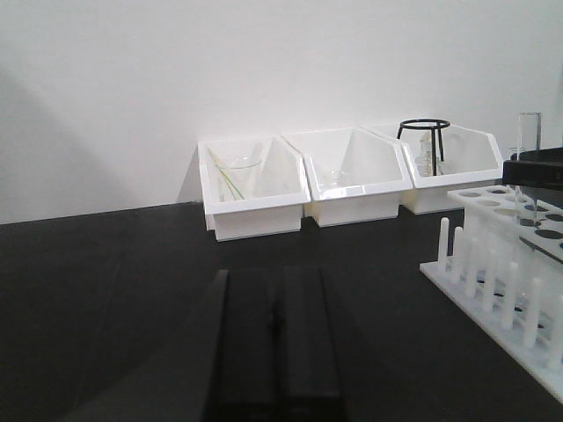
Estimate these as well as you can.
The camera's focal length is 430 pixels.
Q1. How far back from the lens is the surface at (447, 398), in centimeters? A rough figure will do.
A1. 34 cm

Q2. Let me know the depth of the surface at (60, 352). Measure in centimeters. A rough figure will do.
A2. 43 cm

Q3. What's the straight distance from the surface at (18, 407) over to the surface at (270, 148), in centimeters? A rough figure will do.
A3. 57 cm

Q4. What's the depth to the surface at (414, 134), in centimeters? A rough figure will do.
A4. 75 cm

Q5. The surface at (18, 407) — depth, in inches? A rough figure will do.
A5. 14 in

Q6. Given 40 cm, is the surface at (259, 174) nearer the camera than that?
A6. No

